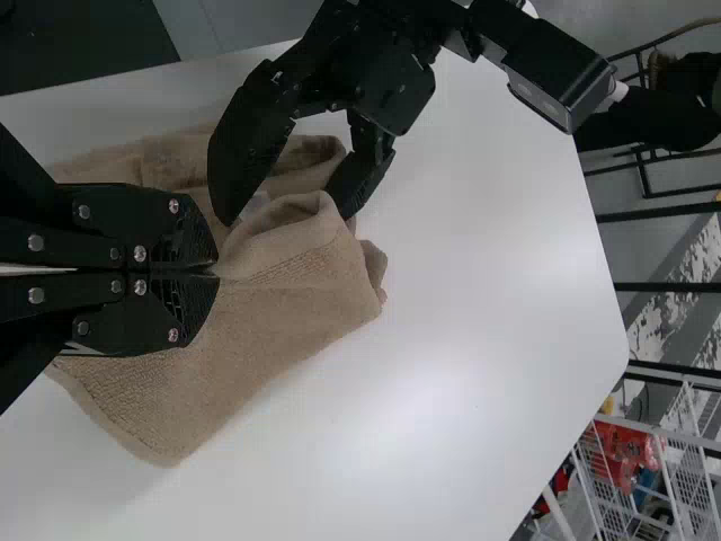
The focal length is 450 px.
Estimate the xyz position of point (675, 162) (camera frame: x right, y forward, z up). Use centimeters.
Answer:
(209.8, 297.8, 71.4)

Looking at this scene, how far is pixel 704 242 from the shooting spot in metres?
3.356

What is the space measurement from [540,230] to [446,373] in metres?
0.249

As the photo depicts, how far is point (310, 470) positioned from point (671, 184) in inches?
133.32

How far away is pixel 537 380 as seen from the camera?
0.576m

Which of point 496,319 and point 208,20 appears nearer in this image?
point 496,319

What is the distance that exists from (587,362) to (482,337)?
24.4cm

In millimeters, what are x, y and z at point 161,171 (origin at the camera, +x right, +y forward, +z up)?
(-137, 297, 65)

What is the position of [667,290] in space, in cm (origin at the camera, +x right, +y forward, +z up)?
(116.9, 170.4, -8.7)

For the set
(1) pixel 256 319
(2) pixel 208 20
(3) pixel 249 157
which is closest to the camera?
(3) pixel 249 157

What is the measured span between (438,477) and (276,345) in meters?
0.251

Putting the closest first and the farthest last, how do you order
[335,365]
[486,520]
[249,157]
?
[249,157]
[335,365]
[486,520]

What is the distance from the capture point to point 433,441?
462 mm

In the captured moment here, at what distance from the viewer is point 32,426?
0.267 metres

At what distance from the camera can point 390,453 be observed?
1.404 ft

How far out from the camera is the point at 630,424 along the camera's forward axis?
122.0 cm

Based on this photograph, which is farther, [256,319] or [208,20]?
[208,20]

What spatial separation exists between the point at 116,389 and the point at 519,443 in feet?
1.524

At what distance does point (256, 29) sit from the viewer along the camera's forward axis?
1.230 meters

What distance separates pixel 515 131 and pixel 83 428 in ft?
1.806

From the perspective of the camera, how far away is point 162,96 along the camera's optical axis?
31.9 cm

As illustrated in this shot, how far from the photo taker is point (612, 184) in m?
2.470

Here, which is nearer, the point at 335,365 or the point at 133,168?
the point at 133,168
